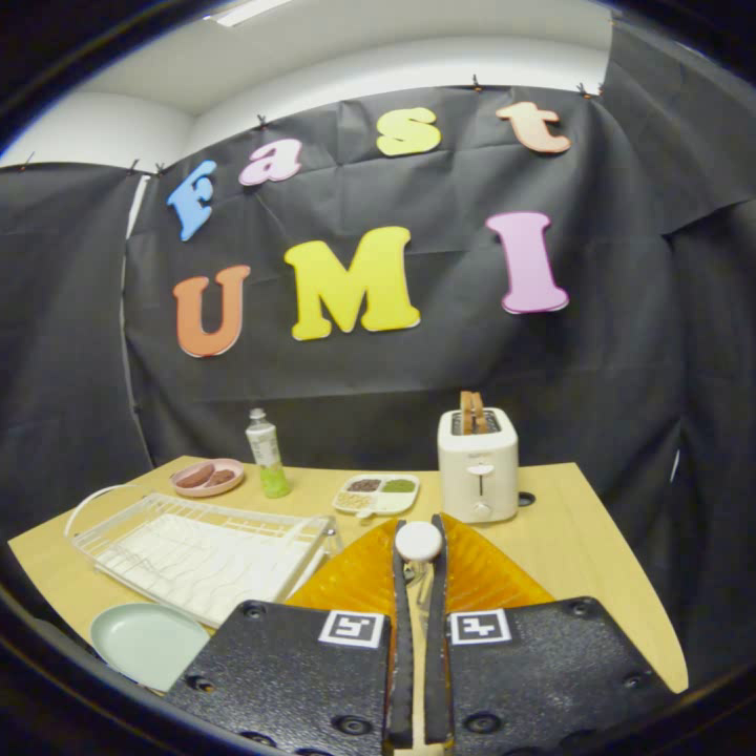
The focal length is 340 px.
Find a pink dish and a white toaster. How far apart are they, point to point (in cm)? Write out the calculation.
Pink dish: pixel (204, 489), depth ≈ 60.1 cm
White toaster: pixel (479, 455), depth ≈ 47.9 cm
Gap across the image ≈ 58.2 cm
Depth gap = 60.1 - 47.9 = 12.2 cm
Straight-line distance = √(gap across the image² + depth gap²) = √(58.2² + 12.2²) = 59.5 cm
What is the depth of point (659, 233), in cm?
62.9
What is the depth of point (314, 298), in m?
0.825
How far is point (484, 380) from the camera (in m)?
0.804
